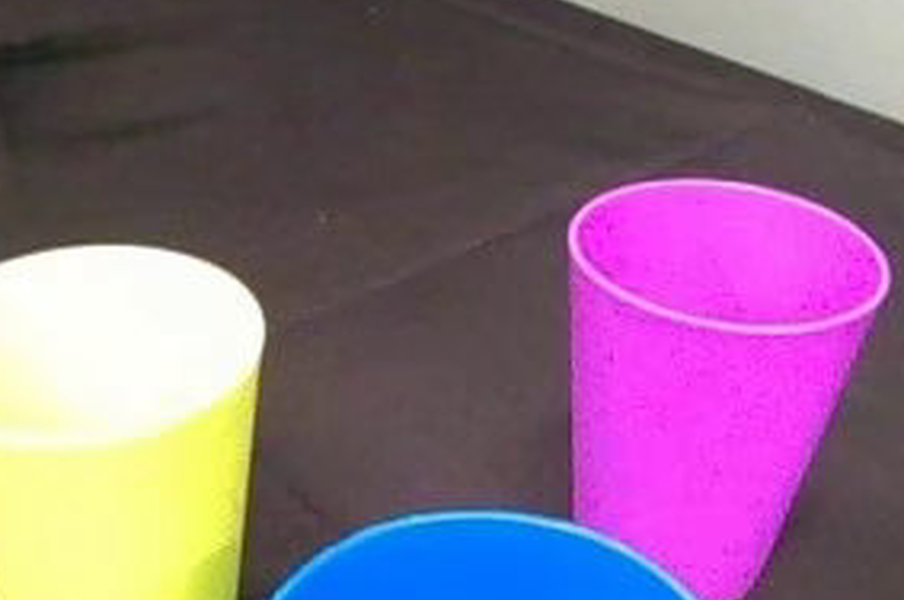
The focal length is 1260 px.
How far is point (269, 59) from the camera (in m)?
0.56
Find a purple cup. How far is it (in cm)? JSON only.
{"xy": [723, 295], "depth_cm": 29.4}
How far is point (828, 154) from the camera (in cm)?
49.1
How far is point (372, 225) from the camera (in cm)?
43.5
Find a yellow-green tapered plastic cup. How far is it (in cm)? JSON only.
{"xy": [78, 381], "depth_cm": 25.3}
